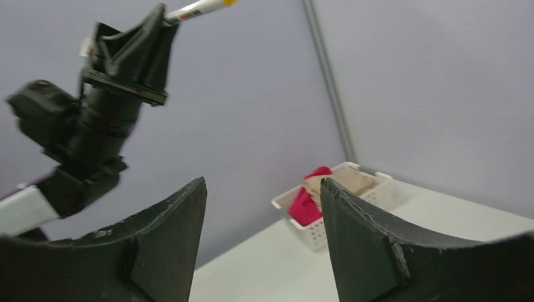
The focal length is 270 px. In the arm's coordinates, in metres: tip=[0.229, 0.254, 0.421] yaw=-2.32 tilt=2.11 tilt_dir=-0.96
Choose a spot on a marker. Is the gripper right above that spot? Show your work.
Marker: pixel (179, 17)
Spot straight below the gripper: below the image
Error right in the image ≈ -0.038 m
Error up in the image ≈ 0.131 m
Image right, in the arm's axes = (cos(yaw), sin(yaw)) = (cos(-2.32), sin(-2.32)) = (-0.681, -0.732)
Image up, in the arm's axes = (-sin(yaw), cos(yaw)) = (0.732, -0.681)
Move = error right × image right + error up × image up = -0.038 × (-0.681, -0.732) + 0.131 × (0.732, -0.681) = (0.122, -0.061) m
New position = tip + move = (0.229, 0.254) + (0.122, -0.061) = (0.351, 0.193) m
Distance to move = √(0.122² + (-0.061)²) = 0.136 m
Lined up (within 0.02 m)? 0.136 ≥ 0.02, so no
